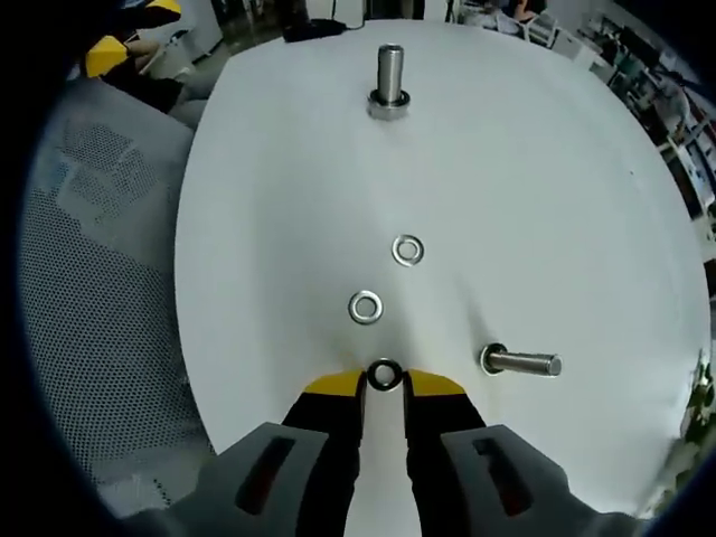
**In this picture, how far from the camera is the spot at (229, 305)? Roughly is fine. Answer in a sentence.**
It's roughly 13 cm from the lens.

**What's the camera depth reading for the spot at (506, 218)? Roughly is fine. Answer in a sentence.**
Its depth is about 15 cm.

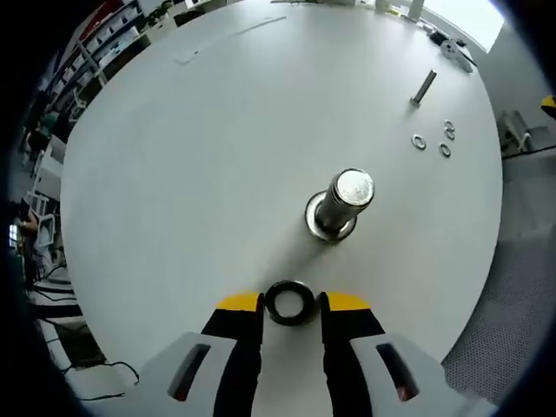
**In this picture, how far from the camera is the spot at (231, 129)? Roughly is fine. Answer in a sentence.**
It's roughly 17 cm from the lens.

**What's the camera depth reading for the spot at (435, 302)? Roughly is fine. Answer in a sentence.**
Its depth is about 12 cm.

